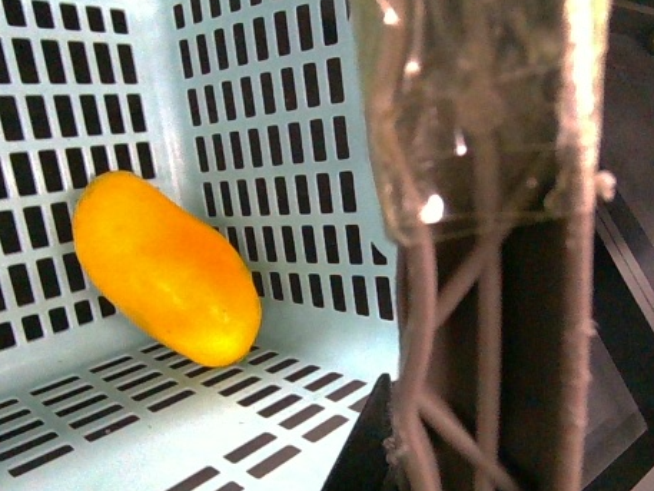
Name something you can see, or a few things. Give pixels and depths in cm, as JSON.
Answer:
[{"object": "mango", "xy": [165, 291], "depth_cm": 27.4}]

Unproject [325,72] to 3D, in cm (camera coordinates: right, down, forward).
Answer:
(0.0, -7.7, 26.1)

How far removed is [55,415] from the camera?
0.256 metres

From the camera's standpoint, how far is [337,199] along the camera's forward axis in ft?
0.896

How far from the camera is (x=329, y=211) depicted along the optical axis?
27.9 cm

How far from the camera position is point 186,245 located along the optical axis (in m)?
0.289

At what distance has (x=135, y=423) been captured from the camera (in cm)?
24.9

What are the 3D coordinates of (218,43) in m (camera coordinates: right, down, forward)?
(-0.055, -0.102, 0.302)

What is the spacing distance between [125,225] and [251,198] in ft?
0.213

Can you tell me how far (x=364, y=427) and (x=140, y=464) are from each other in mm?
178

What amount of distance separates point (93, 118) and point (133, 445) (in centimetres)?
16.9

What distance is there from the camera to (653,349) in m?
0.620

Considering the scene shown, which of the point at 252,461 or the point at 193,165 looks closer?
the point at 252,461

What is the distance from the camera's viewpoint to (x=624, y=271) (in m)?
0.641

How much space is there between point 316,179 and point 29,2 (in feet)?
0.517

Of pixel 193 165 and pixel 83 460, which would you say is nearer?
pixel 83 460

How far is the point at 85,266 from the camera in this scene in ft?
0.950
